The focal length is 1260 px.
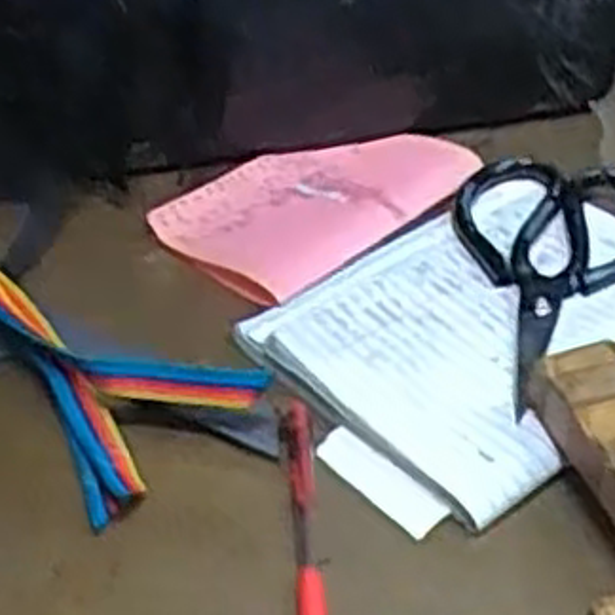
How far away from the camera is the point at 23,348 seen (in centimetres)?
57.1

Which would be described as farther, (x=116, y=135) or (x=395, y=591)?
(x=116, y=135)

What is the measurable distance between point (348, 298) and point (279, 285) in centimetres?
4.7

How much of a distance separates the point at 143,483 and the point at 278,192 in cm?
20.3

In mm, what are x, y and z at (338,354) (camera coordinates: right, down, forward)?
(14, 21, 556)

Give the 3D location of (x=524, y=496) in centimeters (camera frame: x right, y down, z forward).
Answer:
(8.6, 7.6, 50.3)

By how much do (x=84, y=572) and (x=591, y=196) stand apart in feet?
1.070

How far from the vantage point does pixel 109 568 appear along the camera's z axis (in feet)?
1.572

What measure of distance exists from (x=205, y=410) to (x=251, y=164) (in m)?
0.183

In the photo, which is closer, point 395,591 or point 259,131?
point 395,591

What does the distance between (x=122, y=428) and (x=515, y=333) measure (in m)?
0.180

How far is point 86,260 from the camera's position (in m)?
0.682

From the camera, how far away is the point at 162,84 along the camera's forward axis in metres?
0.673

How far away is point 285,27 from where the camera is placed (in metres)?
0.671

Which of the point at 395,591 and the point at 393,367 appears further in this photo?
the point at 393,367

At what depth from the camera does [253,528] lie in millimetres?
488

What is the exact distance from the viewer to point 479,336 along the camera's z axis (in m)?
0.566

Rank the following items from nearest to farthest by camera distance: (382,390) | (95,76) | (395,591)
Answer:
(395,591)
(382,390)
(95,76)

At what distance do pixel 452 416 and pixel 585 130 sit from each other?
0.858 feet

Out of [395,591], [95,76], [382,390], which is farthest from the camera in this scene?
[95,76]

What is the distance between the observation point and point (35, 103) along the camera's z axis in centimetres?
65.7

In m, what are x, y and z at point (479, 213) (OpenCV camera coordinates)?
(0.086, -0.047, 0.638)

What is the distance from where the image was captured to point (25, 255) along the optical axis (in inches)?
27.64
